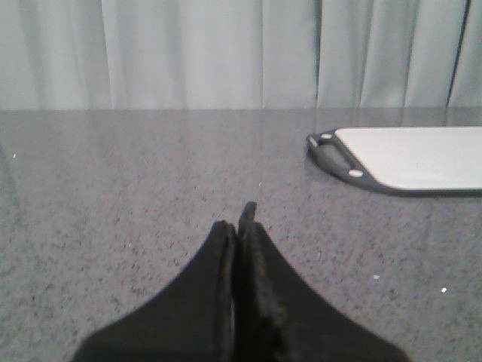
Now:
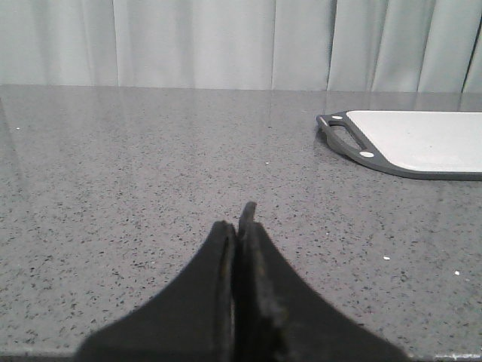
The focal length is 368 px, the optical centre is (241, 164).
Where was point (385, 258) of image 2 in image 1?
[375, 277]
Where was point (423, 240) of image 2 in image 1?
[411, 258]
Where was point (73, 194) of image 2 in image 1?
[71, 221]
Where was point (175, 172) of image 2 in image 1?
[171, 196]
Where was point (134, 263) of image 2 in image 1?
[132, 289]
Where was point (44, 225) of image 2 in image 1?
[44, 254]
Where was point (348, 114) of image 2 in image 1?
[337, 132]
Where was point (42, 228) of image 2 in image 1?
[42, 257]
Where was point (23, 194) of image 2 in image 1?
[22, 223]
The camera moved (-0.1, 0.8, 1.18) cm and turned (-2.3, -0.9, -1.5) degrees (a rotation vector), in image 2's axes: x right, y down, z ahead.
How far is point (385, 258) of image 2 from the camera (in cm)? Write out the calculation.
In image 1: (375, 277)
Lens distortion: small
Without the rotation = (375, 277) rotated by (2.3, 0.9, 1.5) degrees = (377, 265)
Disparity in x = 377 - 385 = -8 px, too small to triangulate
Depth by eye ≈ 25.6 cm
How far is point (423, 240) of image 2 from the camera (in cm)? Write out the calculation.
In image 1: (411, 258)
Lens distortion: small
Without the rotation = (411, 258) rotated by (2.3, 0.9, 1.5) degrees = (414, 248)
Disparity in x = 414 - 423 = -9 px, too small to triangulate
Depth by eye ≈ 27.7 cm
